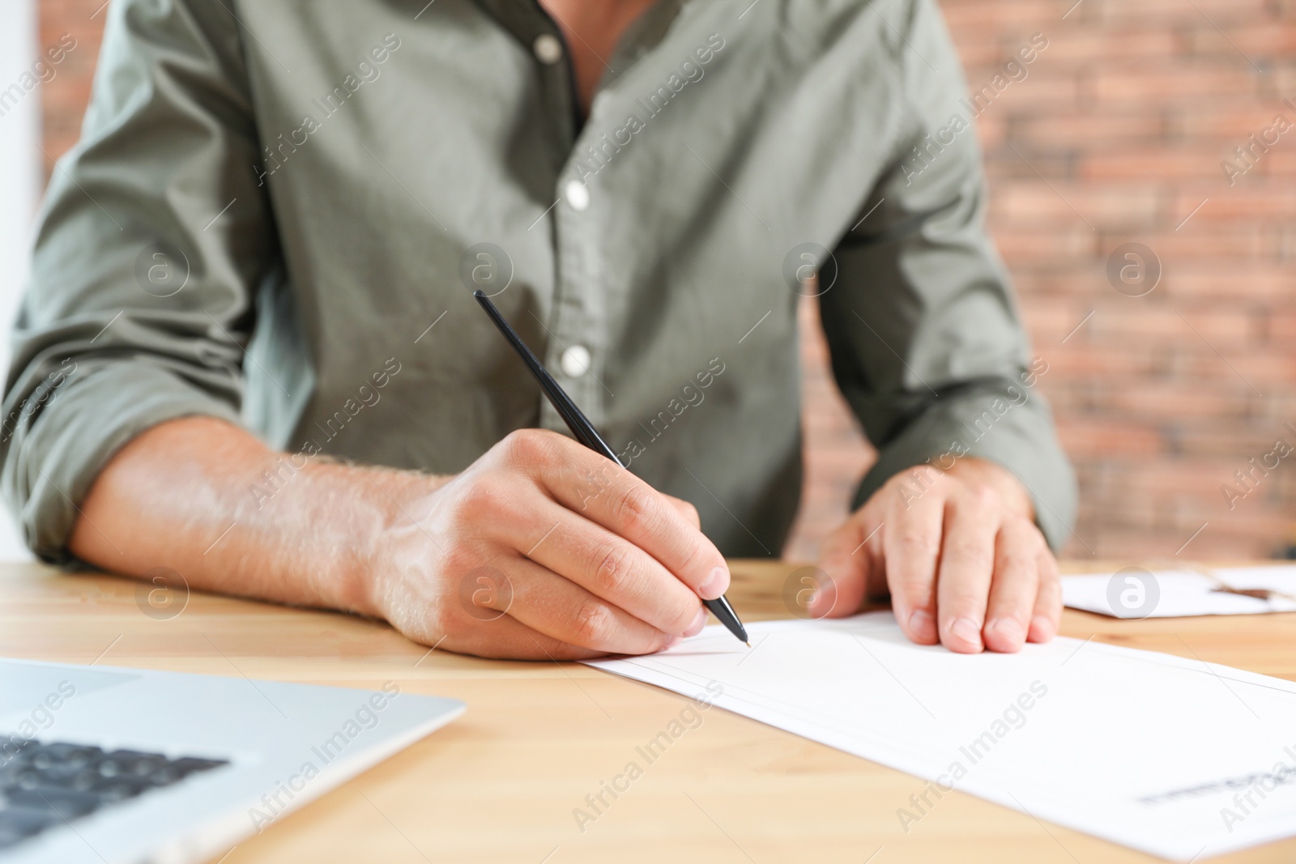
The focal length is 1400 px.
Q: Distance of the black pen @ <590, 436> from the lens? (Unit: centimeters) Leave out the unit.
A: 40.9
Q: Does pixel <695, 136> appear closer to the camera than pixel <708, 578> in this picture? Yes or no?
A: no
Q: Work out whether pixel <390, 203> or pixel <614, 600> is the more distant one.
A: pixel <390, 203>
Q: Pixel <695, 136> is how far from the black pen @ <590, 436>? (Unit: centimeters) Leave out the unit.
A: 23.7
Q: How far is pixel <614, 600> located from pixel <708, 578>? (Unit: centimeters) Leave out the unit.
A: 2.7
